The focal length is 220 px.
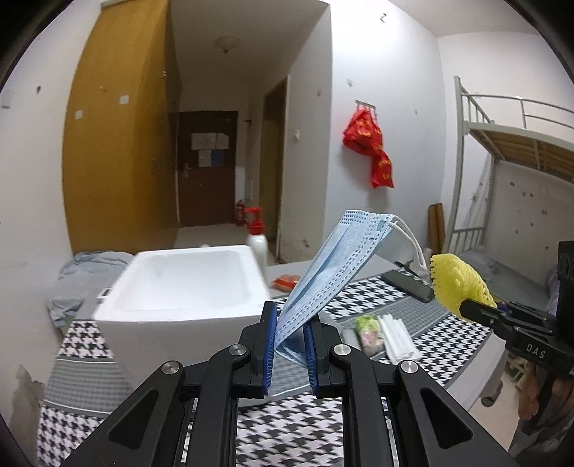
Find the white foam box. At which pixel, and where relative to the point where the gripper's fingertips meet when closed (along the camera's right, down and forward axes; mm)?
[186,287], offset (-157, 23, 182)

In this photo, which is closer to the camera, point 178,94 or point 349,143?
point 349,143

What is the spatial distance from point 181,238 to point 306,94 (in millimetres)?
2620

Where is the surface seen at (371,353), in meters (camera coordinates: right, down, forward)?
(0.137, 0.171, 0.321)

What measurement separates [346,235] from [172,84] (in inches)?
121.40

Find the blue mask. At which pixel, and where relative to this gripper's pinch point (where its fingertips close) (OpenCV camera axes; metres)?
(333,266), offset (0.023, -0.026, -0.020)

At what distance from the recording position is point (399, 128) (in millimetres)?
1514

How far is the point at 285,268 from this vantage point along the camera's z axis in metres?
0.628

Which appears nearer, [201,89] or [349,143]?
[349,143]

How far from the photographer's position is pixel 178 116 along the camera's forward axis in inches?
112.69

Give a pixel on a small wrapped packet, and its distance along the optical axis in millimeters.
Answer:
[367,329], 350 millimeters

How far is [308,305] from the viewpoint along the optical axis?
0.335 feet

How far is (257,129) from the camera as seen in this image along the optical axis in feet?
9.206

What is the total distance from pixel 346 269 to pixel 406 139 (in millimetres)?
2044

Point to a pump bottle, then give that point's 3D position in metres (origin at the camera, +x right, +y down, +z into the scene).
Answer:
(257, 240), at (-0.061, -0.018, 0.425)

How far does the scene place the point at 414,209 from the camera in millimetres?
1900

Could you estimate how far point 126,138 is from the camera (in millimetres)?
929

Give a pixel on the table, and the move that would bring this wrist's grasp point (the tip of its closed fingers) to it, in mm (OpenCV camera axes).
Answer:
(412,316), offset (275, 113, 289)

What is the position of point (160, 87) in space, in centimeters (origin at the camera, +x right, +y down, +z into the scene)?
(-116.3, -147.0, 133.4)

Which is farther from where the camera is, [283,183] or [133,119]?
[283,183]

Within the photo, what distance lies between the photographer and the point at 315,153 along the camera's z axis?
1.536 metres

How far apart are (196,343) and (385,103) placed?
195.3cm
